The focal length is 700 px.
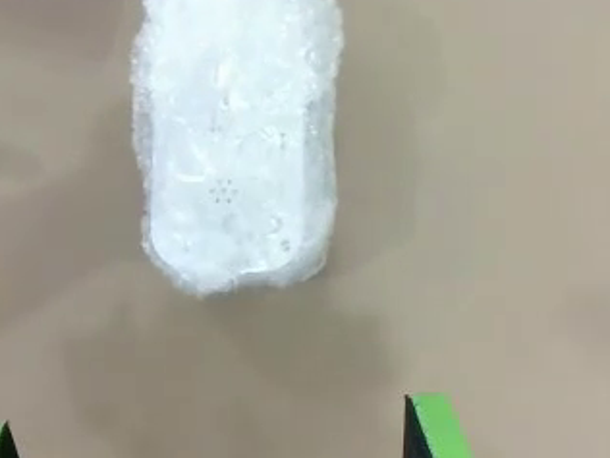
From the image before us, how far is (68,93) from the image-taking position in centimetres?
36.4

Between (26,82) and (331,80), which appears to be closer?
(331,80)

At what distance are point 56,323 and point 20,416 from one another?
5.8 cm

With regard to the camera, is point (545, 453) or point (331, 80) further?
point (545, 453)

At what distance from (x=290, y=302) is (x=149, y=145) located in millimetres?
111

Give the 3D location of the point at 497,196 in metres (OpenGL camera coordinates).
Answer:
(0.104, 0.017, -0.368)

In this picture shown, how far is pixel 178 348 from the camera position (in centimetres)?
35.9

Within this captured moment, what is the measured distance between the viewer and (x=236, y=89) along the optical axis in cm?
30.2

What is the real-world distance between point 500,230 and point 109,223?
0.209 m

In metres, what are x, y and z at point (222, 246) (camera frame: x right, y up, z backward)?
(-0.036, -0.008, -0.306)

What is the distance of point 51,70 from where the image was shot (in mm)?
364

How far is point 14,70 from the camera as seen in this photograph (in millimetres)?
364

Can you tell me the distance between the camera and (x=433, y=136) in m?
0.368

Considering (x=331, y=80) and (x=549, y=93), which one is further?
(x=549, y=93)

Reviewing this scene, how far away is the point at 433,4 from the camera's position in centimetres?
37.2

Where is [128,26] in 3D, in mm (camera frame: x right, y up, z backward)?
(-95, 112, -367)

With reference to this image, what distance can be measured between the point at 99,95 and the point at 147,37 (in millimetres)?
74

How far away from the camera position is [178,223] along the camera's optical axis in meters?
0.307

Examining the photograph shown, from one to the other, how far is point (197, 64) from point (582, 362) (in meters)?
0.256

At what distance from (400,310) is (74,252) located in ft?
0.576

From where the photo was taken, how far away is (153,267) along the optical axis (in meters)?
0.361
